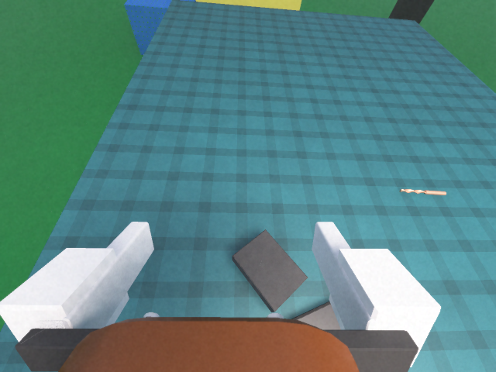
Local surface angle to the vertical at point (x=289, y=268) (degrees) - 90°
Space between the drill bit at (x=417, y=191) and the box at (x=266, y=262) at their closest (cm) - 19 centimeters
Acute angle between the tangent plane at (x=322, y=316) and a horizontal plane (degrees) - 0°
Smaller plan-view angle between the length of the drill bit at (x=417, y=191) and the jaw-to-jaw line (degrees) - 2°
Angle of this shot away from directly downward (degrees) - 33°
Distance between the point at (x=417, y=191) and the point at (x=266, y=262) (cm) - 23 centimeters
